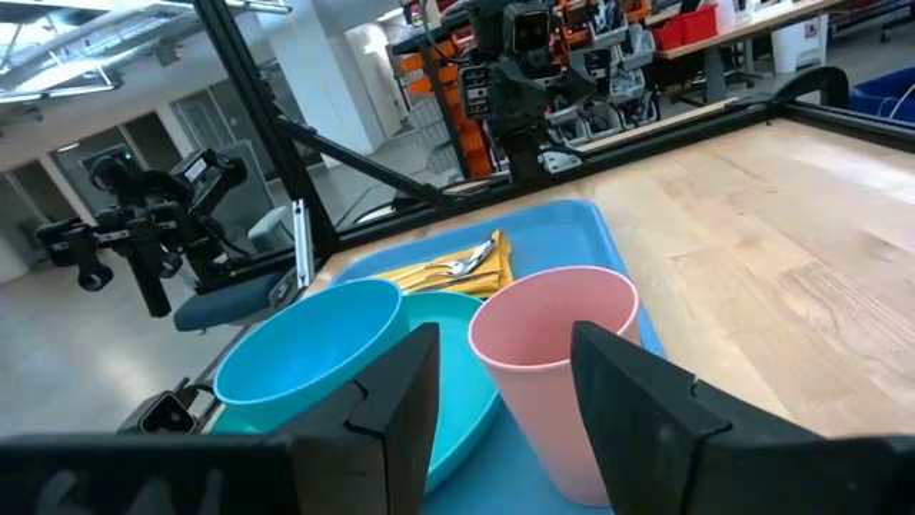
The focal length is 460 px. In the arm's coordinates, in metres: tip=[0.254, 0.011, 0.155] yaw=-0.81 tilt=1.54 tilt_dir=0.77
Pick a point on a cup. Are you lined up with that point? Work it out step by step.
Cup: pixel (551, 351)
Spot straight below the gripper: below the picture
Offset right in the picture ≈ 0.010 m
Offset up in the picture ≈ 0.118 m
Picture right, in the arm's axes = (cos(yaw), sin(yaw)) = (cos(-0.81), sin(-0.81)) = (0.689, -0.724)
Picture up, in the arm's axes = (-sin(yaw), cos(yaw)) = (0.724, 0.689)
Move = offset right × picture right + offset up × picture up = 0.010 × (0.689, -0.724) + 0.118 × (0.724, 0.689) = (0.092, 0.074) m
Target = tip + move = (0.254, 0.011) + (0.092, 0.074) = (0.346, 0.085) m
Length of the move = √(0.092² + 0.074²) = 0.118 m
Lined up (within 0.02 m)? 0.118 ≥ 0.02, so no
